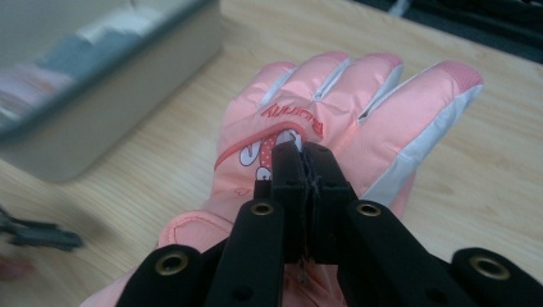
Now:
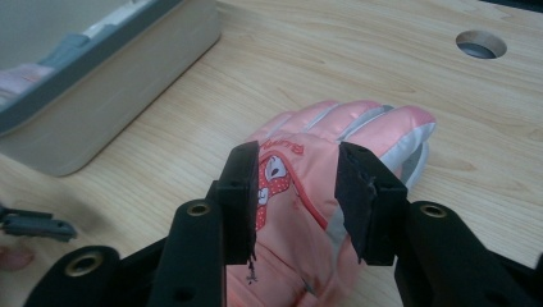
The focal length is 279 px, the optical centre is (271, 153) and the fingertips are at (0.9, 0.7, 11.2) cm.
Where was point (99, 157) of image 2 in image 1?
[100, 165]
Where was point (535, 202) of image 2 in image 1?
[502, 224]
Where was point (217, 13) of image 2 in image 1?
[220, 26]
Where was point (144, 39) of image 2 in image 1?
[155, 51]
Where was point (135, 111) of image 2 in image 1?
[136, 119]
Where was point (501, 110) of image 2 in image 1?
[475, 140]
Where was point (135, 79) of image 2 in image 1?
[141, 90]
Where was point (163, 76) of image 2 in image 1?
[167, 86]
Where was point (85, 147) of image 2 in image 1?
[88, 155]
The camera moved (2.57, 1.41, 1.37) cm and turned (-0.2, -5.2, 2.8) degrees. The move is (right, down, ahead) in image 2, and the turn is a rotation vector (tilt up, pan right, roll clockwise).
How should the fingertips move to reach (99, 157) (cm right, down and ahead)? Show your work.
Same point in image 1: (100, 165)
Lens distortion: small
Without the rotation = (100, 165) rotated by (0.2, 5.2, -2.8) degrees = (134, 171)
Parallax in x = 134 - 99 = 35 px
Pixels from centre = 134 - 271 = -137 px
Depth = (focal length × move right - pixels from centre × move ahead) / parallax = (279 × 2.57 - (-137) × 1.37) / 35 = (717.03 - (-187.69)) / 35 = 904.72 / 35 = 25.8 cm
Right of the camera ≈ -16.0 cm
Down from the camera ≈ 0.5 cm
From the fingertips = (right, down, depth) - fingertips = (-16.0, 0.5, 25.8) - (0.9, 0.7, 11.2) = (-16.9, -0.2, 14.6) cm
If I closed now, would that point be between the fingertips? no
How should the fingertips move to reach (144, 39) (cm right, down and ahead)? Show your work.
Same point in image 1: (155, 51)
Lens distortion: small
Without the rotation = (155, 51) rotated by (0.2, 5.2, -2.8) degrees = (179, 58)
Parallax in x = 179 - 144 = 35 px
Pixels from centre = 179 - 271 = -92 px
Depth = (focal length × move right - pixels from centre × move ahead) / parallax = (279 × 2.57 - (-92) × 1.37) / 35 = (717.03 - (-126.04)) / 35 = 843.07 / 35 = 24.1 cm
Right of the camera ≈ -11.0 cm
Down from the camera ≈ -10.0 cm
From the fingertips = (right, down, depth) - fingertips = (-11.0, -10.0, 24.1) - (0.9, 0.7, 11.2) = (-11.9, -10.7, 12.9) cm
If I closed now, would that point be between the fingertips? no
